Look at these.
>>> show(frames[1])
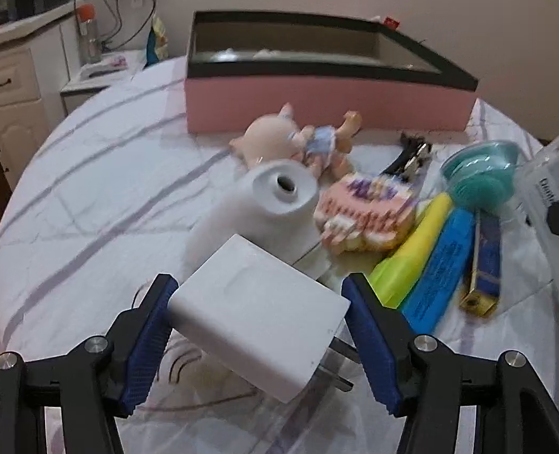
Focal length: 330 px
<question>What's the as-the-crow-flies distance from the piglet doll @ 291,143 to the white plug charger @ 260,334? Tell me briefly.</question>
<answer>Straight line: 13.4 centimeters.</answer>
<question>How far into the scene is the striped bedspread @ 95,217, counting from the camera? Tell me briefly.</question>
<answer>16.5 centimeters, roughly.</answer>
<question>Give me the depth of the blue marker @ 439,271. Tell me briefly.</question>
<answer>Approximately 15.2 centimeters.</answer>
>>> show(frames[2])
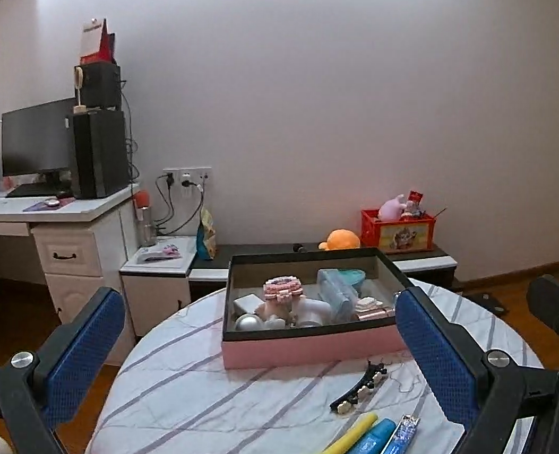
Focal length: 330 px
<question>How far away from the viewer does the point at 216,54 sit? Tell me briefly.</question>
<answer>Depth: 135.6 centimeters.</answer>
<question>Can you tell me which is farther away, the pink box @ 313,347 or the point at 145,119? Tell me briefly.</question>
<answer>The farther one is the point at 145,119.</answer>
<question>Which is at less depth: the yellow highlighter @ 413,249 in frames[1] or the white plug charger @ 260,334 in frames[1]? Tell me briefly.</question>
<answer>Pretty sure it's the white plug charger.</answer>
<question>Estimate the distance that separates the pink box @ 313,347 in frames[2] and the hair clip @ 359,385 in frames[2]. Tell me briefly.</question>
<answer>Straight line: 7.7 centimeters.</answer>
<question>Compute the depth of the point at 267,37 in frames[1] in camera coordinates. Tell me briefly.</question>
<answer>It's 39.3 centimeters away.</answer>
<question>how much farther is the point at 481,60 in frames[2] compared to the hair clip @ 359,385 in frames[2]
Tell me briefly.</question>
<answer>107.0 centimeters farther.</answer>
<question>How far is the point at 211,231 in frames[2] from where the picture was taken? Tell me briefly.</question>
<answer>145.4 centimeters.</answer>
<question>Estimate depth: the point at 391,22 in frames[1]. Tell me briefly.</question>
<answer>Somewhere near 124.8 centimeters.</answer>
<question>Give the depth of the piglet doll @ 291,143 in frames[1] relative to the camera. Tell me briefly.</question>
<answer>Its depth is about 19.4 centimeters.</answer>
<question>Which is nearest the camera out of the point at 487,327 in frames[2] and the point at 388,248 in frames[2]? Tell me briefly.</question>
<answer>Pretty sure it's the point at 487,327 in frames[2].</answer>
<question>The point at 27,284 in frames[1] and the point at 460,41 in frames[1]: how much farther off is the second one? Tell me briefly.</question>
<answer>Around 124.5 centimeters, I think.</answer>
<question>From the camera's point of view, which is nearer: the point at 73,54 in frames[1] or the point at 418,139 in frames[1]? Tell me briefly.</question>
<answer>Closer: the point at 418,139 in frames[1]</answer>
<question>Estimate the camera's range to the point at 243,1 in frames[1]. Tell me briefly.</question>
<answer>112.6 centimeters, roughly.</answer>
